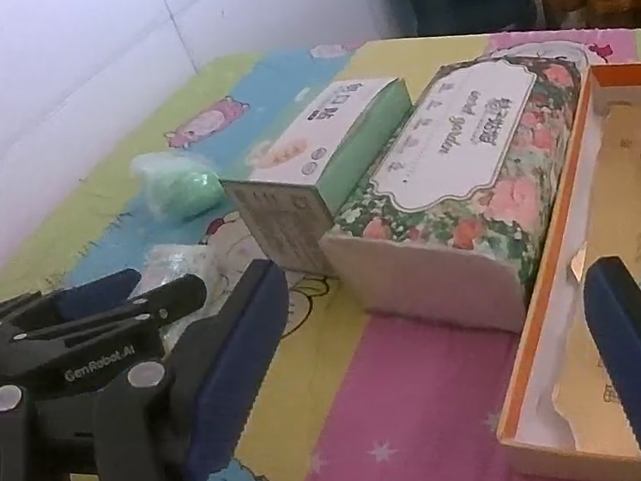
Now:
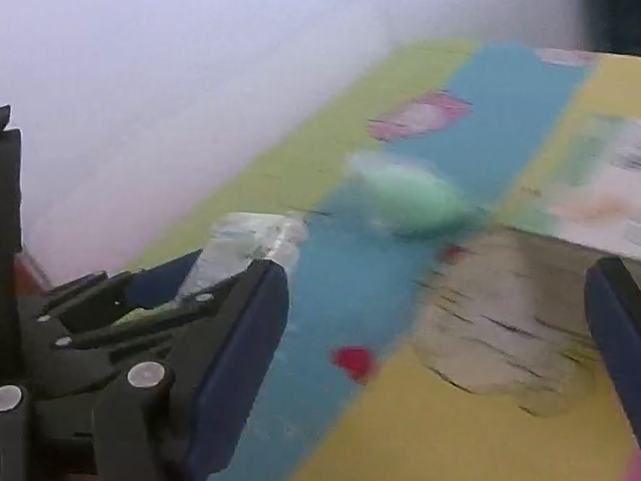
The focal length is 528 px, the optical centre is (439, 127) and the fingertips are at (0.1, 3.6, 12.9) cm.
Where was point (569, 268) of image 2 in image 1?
[273, 208]
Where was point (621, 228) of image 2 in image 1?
[300, 165]
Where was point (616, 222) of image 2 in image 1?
[297, 162]
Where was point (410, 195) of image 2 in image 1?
[183, 183]
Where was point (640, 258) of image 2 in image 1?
[308, 184]
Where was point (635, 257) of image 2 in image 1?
[305, 184]
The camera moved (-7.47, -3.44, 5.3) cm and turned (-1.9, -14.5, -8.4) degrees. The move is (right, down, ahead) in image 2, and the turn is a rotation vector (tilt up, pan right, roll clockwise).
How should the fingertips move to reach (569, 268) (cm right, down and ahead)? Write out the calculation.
Same point in image 1: (273, 208)
Lens distortion: too large to triangulate
Estimated depth: about 20.0 cm
Right of the camera: about 5.1 cm
Down from the camera: about 5.6 cm
Offset = (right, down, depth) - fingertips = (5.1, 5.6, 20.0) - (0.1, 3.6, 12.9) = (5.0, 2.0, 7.1) cm
Between the fingers? no
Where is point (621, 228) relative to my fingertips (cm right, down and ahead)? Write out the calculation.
Same point in image 1: (300, 165)
Lens distortion: too large to triangulate
Estimated depth: about 18.9 cm
Right of the camera: about 6.9 cm
Down from the camera: about 3.8 cm
Offset = (right, down, depth) - fingertips = (6.9, 3.8, 18.9) - (0.1, 3.6, 12.9) = (6.8, 0.2, 6.0) cm
Between the fingers? no
